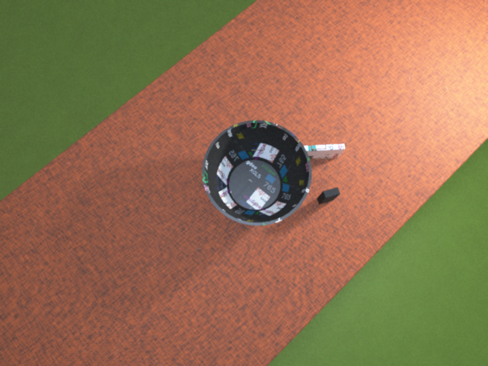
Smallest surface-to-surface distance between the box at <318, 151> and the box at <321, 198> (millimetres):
73mm
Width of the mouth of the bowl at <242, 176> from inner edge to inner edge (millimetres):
178mm
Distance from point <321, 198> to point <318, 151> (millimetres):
89mm
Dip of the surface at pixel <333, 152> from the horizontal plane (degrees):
89°
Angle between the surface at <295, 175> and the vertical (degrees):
26°
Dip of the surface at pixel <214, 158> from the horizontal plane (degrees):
71°
